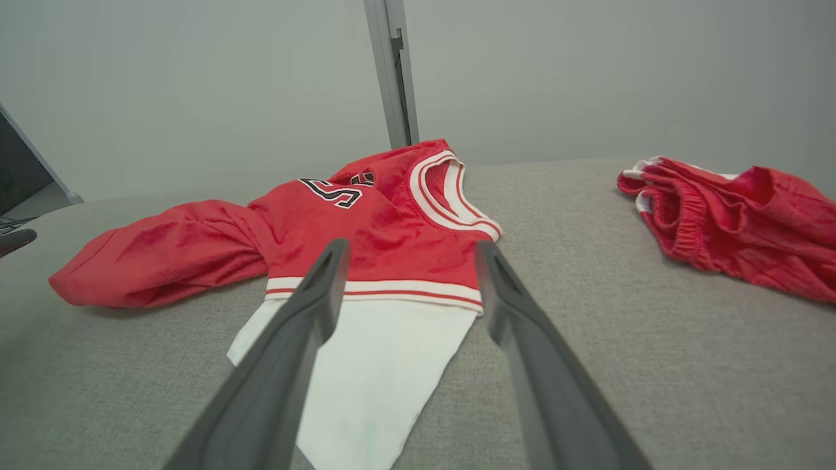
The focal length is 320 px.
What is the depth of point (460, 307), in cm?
21.3
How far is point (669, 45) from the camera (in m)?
0.520
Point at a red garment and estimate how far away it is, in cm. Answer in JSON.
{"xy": [744, 224], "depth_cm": 19.4}
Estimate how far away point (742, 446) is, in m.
0.140
